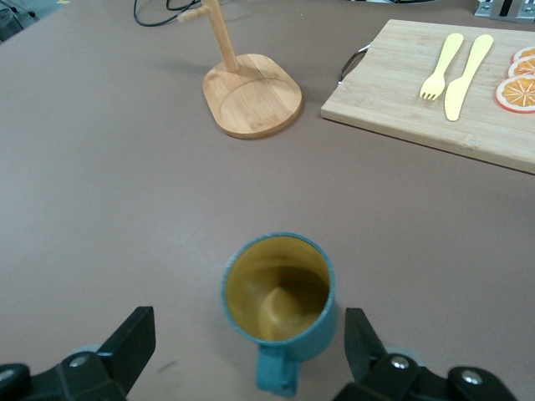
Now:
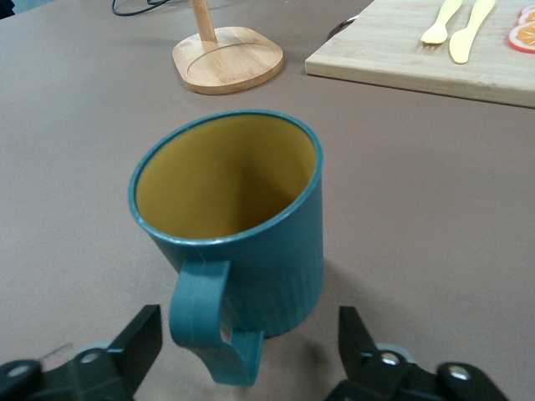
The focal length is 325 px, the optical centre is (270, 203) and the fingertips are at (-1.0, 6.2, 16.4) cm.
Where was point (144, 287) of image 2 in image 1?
[214, 321]
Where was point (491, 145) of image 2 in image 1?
[468, 207]
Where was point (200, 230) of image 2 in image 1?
[257, 305]
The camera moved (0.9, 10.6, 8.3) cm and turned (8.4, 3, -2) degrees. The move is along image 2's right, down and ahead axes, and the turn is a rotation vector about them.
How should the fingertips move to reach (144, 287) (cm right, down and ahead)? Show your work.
Match in image 1: (214, 321)
Lens distortion: small
Without the rotation = (214, 321) rotated by (-8.4, -3, 2) degrees = (187, 378)
Parallax in y = 378 − 287 = 91 px
Pixels from centre = 378 − 203 = 175 px
Depth = (focal length × move down − pixels from centre × move ahead) ÷ parallax = (325 × 10.6 − 175 × 8.3) ÷ 91 = (3445 − 1452.5) ÷ 91 = 1992.5 ÷ 91 = 21.9 cm
Right of the camera = (x − centre x) × depth ÷ focal length = (144 − 270) × 21.9 ÷ 325 = -8.5 cm
Down from the camera = (y − centre y) × depth ÷ focal length = (287 − 203) × 21.9 ÷ 325 = 5.7 cm
From the fingertips = (right, down, depth) − fingertips = (-8.5, 5.7, 21.9) − (-1.0, 6.2, 16.4) = (-7.5, -0.5, 5.5) cm
Between the fingers? no
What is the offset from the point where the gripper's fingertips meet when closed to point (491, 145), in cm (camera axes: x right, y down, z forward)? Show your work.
Match in image 1: (468, 207)
Lens distortion: small
Without the rotation = (468, 207) rotated by (-8.4, -3, 2) degrees = (447, 261)
Parallax in y = 261 − 145 = 116 px
Pixels from centre = 261 − 203 = 58 px
Depth = (focal length × move down − pixels from centre × move ahead) ÷ parallax = (325 × 10.6 − 58 × 8.3) ÷ 116 = (3445 − 481.4) ÷ 116 = 2963.6 ÷ 116 = 25.5 cm
Right of the camera ≈ 17.6 cm
Down from the camera ≈ -4.6 cm
From the fingertips = (right, down, depth) − fingertips = (17.6, -4.6, 25.5) − (-1.0, 6.2, 16.4) = (18.6, -10.8, 9.1) cm
Between the fingers? no
